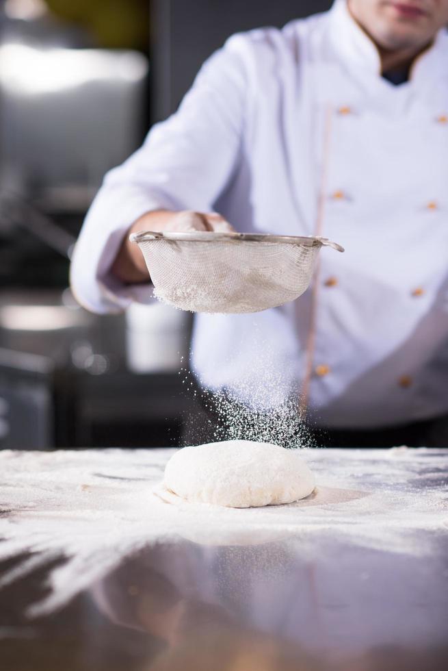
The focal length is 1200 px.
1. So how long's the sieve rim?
about 0.23 m
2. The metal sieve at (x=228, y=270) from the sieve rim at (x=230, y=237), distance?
about 0.05 m
